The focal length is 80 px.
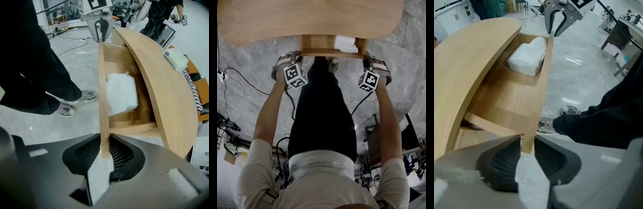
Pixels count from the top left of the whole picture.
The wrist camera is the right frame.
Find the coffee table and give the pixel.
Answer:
[436, 101]

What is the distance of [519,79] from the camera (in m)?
0.199

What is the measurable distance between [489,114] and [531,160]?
46.1 centimetres

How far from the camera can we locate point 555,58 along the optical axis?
0.778m

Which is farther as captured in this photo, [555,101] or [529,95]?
[555,101]

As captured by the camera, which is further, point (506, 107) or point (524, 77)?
point (524, 77)

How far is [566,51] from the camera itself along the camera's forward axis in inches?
34.29

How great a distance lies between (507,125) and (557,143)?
0.373 feet

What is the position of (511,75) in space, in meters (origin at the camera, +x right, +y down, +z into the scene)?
(-0.077, -0.082, 0.199)

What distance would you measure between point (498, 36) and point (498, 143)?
10.15 inches

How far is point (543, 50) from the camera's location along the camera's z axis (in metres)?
0.199

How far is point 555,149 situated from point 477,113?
0.182m

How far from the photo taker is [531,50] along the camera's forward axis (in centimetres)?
19.1

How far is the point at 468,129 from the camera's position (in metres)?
0.107

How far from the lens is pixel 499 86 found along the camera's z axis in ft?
0.606

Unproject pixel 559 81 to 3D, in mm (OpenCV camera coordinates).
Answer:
(196, -202, 681)

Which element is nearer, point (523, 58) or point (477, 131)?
point (477, 131)

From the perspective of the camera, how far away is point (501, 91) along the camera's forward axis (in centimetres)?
18.2
